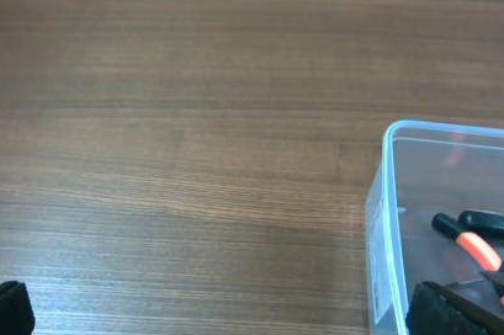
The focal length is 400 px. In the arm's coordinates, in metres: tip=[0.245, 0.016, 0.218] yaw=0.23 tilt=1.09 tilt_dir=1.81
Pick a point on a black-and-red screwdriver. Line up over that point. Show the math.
Black-and-red screwdriver: at (492, 226)
Going straight down, the gripper lands: below the picture
Error right in the picture ~ 0.225 m
Error up in the picture ~ 0.127 m
Picture right, in the arm's axes = (cos(yaw), sin(yaw)) = (cos(0.23), sin(0.23)) = (0.974, 0.228)
Picture up, in the arm's axes = (-sin(yaw), cos(yaw)) = (-0.228, 0.974)
Move = error right * picture right + error up * picture up = 0.225 * (0.974, 0.228) + 0.127 * (-0.228, 0.974) = (0.190, 0.175) m
New position = tip + move = (0.245, 0.016) + (0.190, 0.175) = (0.435, 0.191) m
Length of the move = sqrt(0.190**2 + 0.175**2) = 0.258 m
Lined up before the move (within 0.02 m)? 0.258 >= 0.02, so no
